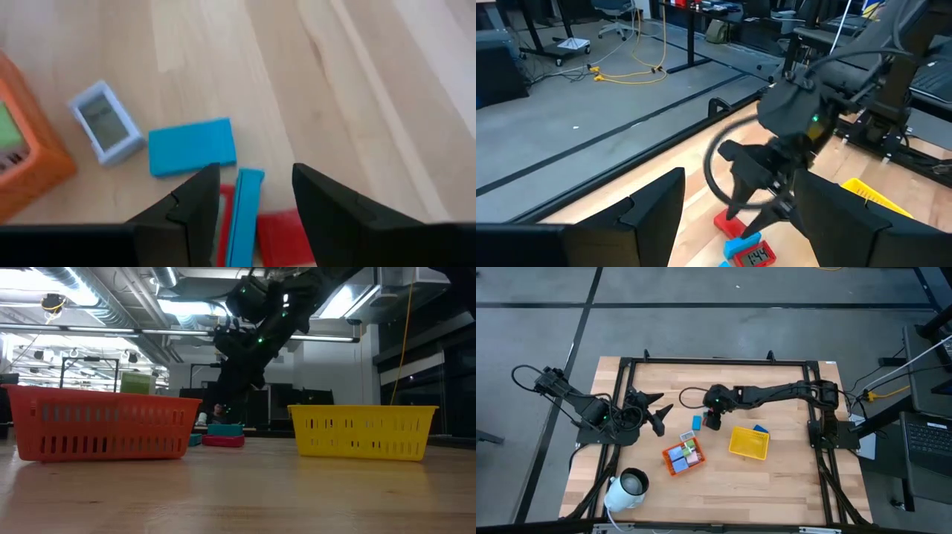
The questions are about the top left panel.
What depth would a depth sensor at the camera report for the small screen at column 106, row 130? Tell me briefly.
0.184 m or so.
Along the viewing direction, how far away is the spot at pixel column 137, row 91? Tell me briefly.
The spot at pixel column 137, row 91 sits about 0.207 m away.
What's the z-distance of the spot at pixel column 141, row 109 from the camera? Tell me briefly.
Approximately 0.201 m.
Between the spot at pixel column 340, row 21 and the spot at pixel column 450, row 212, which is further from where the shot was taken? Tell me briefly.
The farther one is the spot at pixel column 340, row 21.
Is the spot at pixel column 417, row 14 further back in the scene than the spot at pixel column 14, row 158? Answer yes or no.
yes
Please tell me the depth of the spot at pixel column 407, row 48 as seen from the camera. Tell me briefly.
The spot at pixel column 407, row 48 sits about 0.215 m away.
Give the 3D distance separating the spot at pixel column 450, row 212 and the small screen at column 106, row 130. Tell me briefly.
About 0.256 m, straight-line.
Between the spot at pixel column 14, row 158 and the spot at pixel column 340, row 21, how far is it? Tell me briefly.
Roughly 0.273 m in a straight line.
